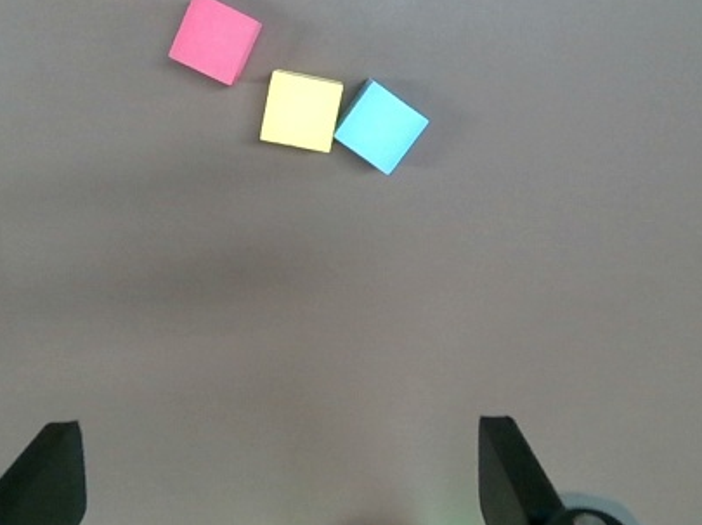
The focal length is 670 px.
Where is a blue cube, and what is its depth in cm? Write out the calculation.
Location: (382, 127)
Opposite edges: (351, 106), (409, 148)
Apparent span = √((409 - 351)² + (148 - 106)²) = 72 px
Real span ≈ 6.2 cm
Distance = focal length × real span / apparent span = 670 × 6.2 / 72 = 57.7 cm
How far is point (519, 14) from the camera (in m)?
0.61
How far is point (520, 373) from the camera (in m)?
0.69
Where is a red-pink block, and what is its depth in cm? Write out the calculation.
Location: (215, 35)
Opposite edges: (182, 24), (248, 54)
Apparent span = √((248 - 182)² + (54 - 24)²) = 72 px
Real span ≈ 6.1 cm
Distance = focal length × real span / apparent span = 670 × 6.1 / 72 = 56.8 cm
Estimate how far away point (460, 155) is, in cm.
64.3
